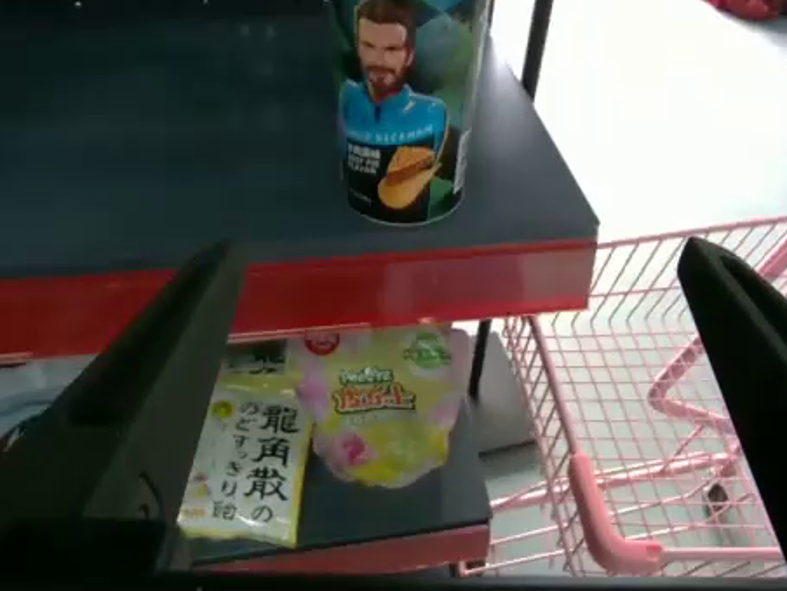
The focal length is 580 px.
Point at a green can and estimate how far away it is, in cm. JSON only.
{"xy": [410, 6], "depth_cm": 22.0}
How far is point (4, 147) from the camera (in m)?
0.35
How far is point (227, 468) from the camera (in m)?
0.62
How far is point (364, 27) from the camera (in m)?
0.23
